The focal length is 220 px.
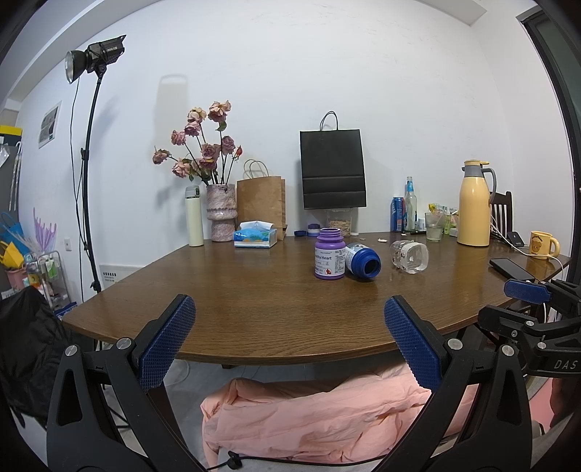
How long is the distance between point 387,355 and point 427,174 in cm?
103.0

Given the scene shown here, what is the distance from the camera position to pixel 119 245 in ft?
3.36

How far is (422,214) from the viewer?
1022 millimetres

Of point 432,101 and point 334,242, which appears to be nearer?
point 334,242

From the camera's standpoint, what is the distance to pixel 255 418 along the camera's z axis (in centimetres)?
19.1

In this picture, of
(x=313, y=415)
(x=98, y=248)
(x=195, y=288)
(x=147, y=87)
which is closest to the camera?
(x=313, y=415)

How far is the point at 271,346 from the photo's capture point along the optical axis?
0.24 meters

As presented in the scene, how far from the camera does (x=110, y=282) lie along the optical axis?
1.04m

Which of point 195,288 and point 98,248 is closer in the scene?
point 195,288

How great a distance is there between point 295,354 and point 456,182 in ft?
4.27

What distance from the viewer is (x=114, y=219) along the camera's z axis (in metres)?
1.00

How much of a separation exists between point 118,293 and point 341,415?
462 mm

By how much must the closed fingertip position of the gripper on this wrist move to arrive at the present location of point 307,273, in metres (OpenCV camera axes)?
(0.043, 0.061, 0.368)

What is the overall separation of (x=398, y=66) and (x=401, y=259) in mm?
1151

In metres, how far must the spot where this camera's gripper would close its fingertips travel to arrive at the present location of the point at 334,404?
0.18

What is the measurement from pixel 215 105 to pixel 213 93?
0.40 metres

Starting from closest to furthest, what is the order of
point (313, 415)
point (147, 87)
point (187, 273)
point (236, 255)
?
point (313, 415)
point (187, 273)
point (236, 255)
point (147, 87)

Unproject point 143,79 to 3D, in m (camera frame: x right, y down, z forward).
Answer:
(-0.856, -0.894, 0.884)

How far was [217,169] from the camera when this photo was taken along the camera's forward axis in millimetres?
886

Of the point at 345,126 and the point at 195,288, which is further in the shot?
the point at 345,126

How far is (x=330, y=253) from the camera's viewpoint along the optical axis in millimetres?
437

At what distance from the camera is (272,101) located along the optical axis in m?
0.94

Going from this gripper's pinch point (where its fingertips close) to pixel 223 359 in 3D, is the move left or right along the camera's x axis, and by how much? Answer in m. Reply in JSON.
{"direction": "left", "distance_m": 0.074}

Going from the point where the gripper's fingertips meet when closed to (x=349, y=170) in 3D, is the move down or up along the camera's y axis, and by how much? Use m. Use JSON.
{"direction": "up", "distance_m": 0.275}

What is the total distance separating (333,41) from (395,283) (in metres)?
1.24

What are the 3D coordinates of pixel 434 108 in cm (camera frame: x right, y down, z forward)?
(83.3, -69.9, 93.2)

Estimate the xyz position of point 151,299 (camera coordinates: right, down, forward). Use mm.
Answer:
(-257, 130, 350)
